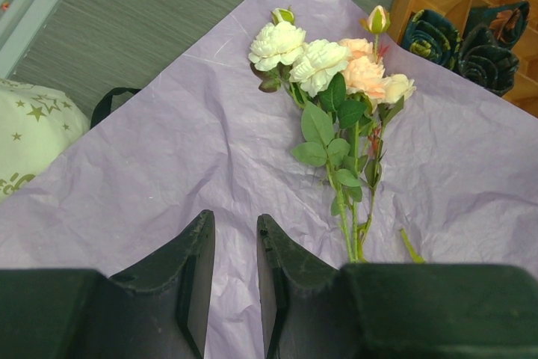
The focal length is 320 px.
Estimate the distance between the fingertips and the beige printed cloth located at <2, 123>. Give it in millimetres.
224
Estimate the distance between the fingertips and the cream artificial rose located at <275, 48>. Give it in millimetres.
291
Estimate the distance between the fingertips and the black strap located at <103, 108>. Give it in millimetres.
247
